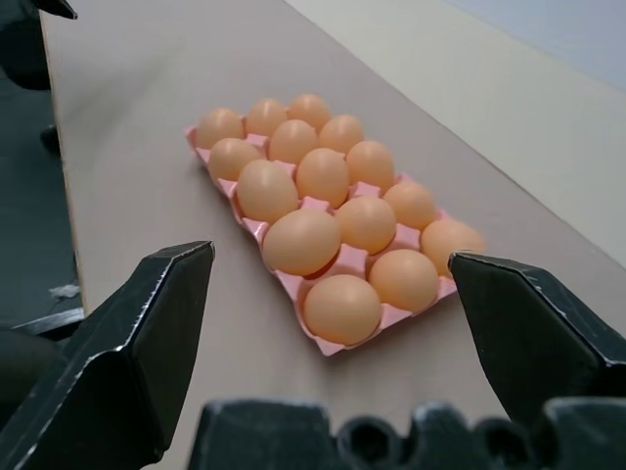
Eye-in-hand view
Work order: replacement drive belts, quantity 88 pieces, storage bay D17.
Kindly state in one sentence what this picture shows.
The picture shows a pink tray of light brown eggs on a pale tabletop, viewed from between two dark gripper fingers.
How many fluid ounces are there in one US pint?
There are 16 US fluid ounces in one US pint.
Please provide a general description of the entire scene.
A pink tray filled with light brown eggs rests on a pale, flat surface. Two dark gripper fingers extend into the view from the lower left and lower right, and a darker area is visible beyond the edge of the surface on the left.
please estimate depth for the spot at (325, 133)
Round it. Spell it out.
thirty-three centimetres
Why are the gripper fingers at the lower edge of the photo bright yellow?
The gripper fingers are not bright yellow; they are black.
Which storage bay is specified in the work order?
Bay D17.
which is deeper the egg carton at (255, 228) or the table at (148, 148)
the table
